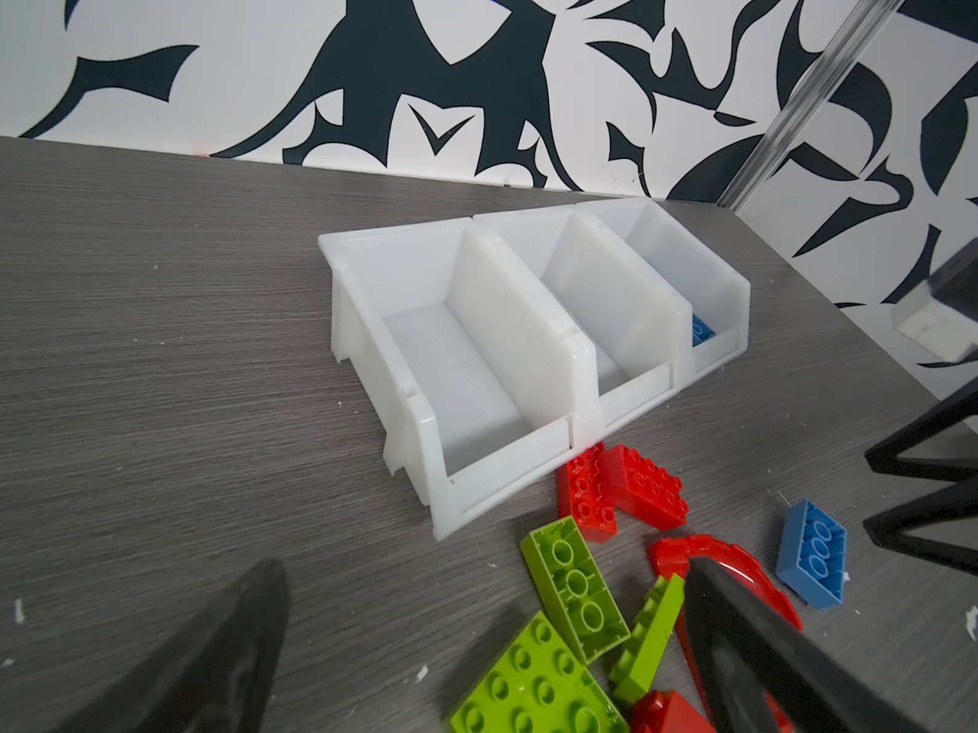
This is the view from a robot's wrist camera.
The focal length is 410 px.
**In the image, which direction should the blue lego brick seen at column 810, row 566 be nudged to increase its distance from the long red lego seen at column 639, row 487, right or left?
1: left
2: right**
2

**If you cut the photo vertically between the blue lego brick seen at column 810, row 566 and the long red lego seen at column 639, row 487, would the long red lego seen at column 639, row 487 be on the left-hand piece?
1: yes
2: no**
1

